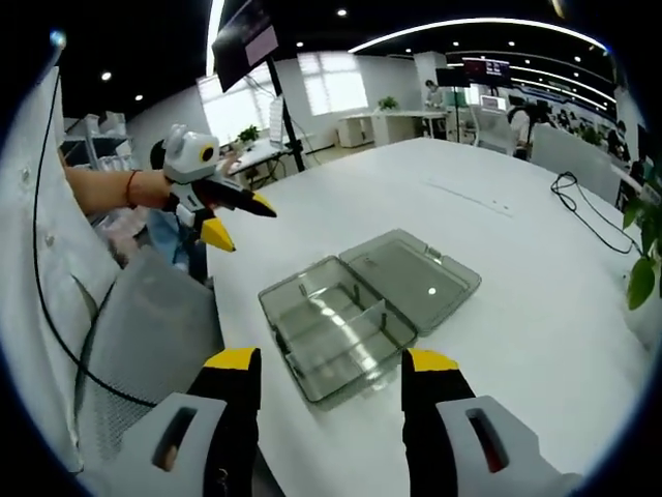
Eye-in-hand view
From where the picture was taken, the spot at pixel 429,271 is about 26.3 cm away.
From where the picture was taken, the spot at pixel 303,116 is about 421.6 cm away.
From where the picture was taken, the spot at pixel 319,89 is about 401.5 cm away.
From where the picture was taken, the spot at pixel 185,202 is about 21.9 cm away.
From where the picture was taken, the spot at pixel 175,242 is about 86.4 cm away.
From where the picture was taken, the spot at pixel 519,268 is about 24.3 cm away.
From the look of it, the spot at pixel 175,100 is 295.8 cm from the camera.
